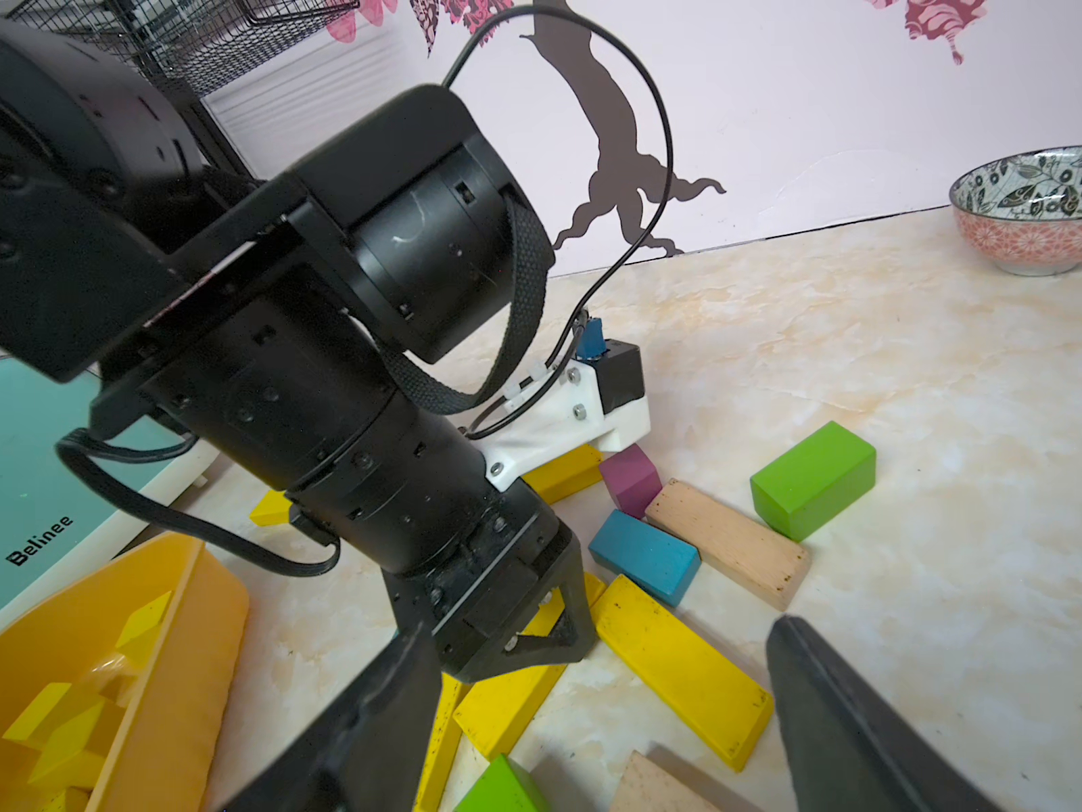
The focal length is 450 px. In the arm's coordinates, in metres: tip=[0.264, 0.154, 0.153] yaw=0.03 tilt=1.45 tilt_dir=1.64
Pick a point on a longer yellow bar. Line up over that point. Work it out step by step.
Longer yellow bar: pixel (678, 668)
Spot straight below the gripper: below the picture
Offset right in the picture ~ -0.007 m
Offset up in the picture ~ 0.056 m
Picture right, in the arm's axes = (cos(yaw), sin(yaw)) = (cos(0.03), sin(0.03)) = (1.000, 0.030)
Picture up, in the arm's axes = (-sin(yaw), cos(yaw)) = (-0.030, 1.000)
Move = offset right * picture right + offset up * picture up = -0.007 * (1.000, 0.030) + 0.056 * (-0.030, 1.000) = (-0.009, 0.056) m
Target = tip + move = (0.264, 0.154) + (-0.009, 0.056) = (0.255, 0.210) m
Distance to move = sqrt((-0.009)**2 + 0.056**2) = 0.057 m
Lined up before the move (within 0.02 m)? 0.057 >= 0.02, so no
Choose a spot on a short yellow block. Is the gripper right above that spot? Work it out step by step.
Short yellow block: pixel (509, 698)
Spot straight below the gripper: below the picture
Offset right in the picture ~ -0.092 m
Offset up in the picture ~ 0.055 m
Picture right, in the arm's axes = (cos(yaw), sin(yaw)) = (cos(0.03), sin(0.03)) = (1.000, 0.030)
Picture up, in the arm's axes = (-sin(yaw), cos(yaw)) = (-0.030, 1.000)
Move = offset right * picture right + offset up * picture up = -0.092 * (1.000, 0.030) + 0.055 * (-0.030, 1.000) = (-0.094, 0.052) m
Target = tip + move = (0.264, 0.154) + (-0.094, 0.052) = (0.170, 0.206) m
Distance to move = sqrt((-0.094)**2 + 0.052**2) = 0.107 m
Lined up (within 0.02 m)? 0.107 >= 0.02, so no
